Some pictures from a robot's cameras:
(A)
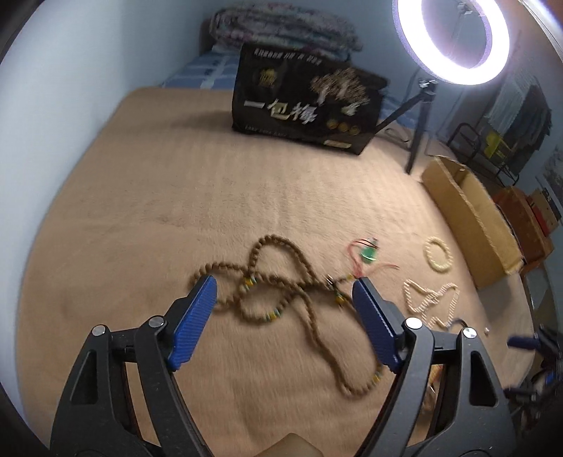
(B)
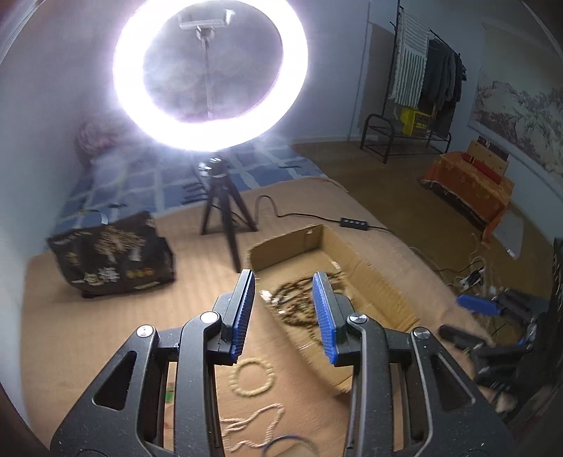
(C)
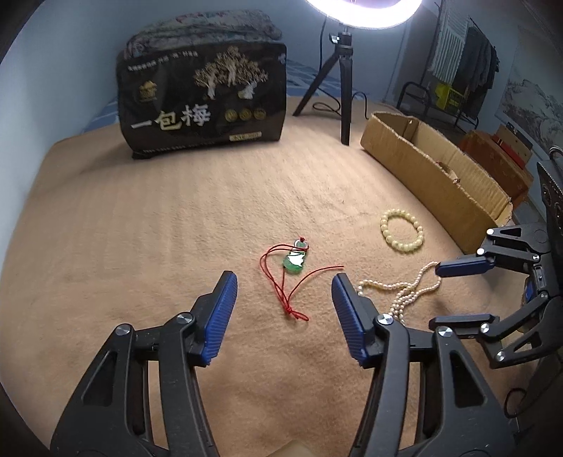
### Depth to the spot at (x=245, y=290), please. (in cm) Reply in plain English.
About 15.7 centimeters.

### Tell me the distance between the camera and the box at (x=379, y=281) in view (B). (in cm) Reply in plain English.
It's 32.2 centimeters away.

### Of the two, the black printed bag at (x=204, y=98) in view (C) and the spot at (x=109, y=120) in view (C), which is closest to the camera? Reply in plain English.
It looks like the black printed bag at (x=204, y=98) in view (C) is nearer.

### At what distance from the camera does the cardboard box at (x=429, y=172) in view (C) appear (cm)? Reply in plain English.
Its depth is about 22.3 centimeters.

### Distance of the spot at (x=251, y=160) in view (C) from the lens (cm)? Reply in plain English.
Depth: 27.0 centimeters.

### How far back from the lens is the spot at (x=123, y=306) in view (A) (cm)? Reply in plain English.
The camera is 14.0 centimeters from the spot at (x=123, y=306) in view (A).

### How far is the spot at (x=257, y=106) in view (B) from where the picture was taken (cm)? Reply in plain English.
It's about 27.0 centimeters away.

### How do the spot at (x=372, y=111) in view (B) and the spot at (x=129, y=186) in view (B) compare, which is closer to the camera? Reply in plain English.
The spot at (x=129, y=186) in view (B) is closer.

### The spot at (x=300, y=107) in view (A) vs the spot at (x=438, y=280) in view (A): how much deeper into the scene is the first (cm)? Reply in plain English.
Roughly 7.0 centimeters.

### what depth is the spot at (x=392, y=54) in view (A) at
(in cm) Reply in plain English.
Roughly 112.7 centimeters.

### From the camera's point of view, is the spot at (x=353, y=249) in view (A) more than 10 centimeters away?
yes

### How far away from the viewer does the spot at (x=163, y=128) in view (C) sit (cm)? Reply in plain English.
I'd say 24.0 centimeters.

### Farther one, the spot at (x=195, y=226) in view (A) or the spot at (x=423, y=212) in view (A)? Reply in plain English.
The spot at (x=423, y=212) in view (A) is farther.

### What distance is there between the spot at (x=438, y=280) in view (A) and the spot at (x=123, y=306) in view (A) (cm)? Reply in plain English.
The distance is about 35.8 centimeters.

